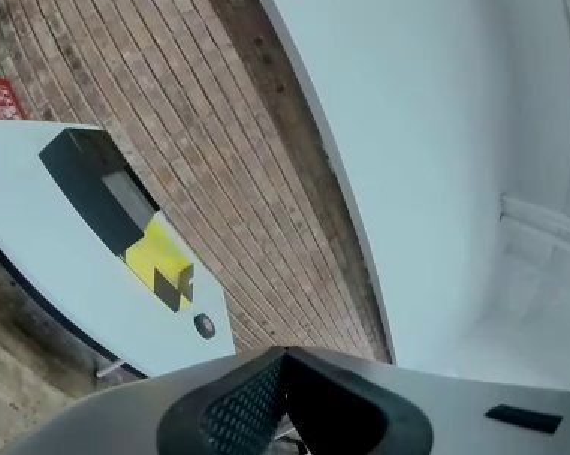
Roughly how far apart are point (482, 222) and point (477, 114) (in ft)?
2.556

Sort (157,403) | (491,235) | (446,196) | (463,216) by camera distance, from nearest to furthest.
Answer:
(157,403) < (446,196) < (463,216) < (491,235)

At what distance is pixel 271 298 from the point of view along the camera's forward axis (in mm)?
1055

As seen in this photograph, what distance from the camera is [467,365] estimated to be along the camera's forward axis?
206.7 cm

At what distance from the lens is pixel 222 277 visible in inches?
36.26

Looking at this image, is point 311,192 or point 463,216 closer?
point 311,192

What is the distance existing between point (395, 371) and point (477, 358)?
3424 mm

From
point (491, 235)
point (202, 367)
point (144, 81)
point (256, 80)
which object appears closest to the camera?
point (202, 367)

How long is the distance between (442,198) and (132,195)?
131.6 centimetres

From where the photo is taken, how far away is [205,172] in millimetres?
757

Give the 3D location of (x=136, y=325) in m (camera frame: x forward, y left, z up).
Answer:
(0.319, 0.249, -0.164)

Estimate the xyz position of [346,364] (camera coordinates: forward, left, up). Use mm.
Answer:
(83, -26, -57)

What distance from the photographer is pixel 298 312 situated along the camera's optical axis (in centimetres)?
115.3

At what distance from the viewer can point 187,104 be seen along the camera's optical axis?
0.656 m

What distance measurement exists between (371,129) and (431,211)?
0.586 metres

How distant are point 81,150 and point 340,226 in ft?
3.189

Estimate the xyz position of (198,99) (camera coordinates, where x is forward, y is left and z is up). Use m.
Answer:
(0.662, 0.282, 0.423)

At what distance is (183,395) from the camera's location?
0.194ft

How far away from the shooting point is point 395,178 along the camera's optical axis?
0.890 meters

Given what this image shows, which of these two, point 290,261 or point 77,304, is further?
point 290,261

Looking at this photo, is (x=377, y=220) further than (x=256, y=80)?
Yes

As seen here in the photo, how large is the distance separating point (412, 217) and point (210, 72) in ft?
3.406

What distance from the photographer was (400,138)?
82.8 cm
